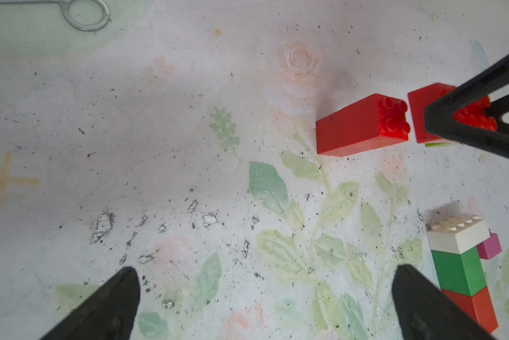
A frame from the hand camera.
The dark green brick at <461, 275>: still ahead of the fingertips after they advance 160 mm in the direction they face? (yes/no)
no
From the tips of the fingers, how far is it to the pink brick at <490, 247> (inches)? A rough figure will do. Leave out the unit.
13
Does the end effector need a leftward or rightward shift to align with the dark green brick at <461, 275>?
right
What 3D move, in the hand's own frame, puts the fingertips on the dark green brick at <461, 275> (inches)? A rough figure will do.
right by 8 / down by 6 / forward by 5
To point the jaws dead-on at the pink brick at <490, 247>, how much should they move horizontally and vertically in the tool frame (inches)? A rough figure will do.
right by 10 / down by 6
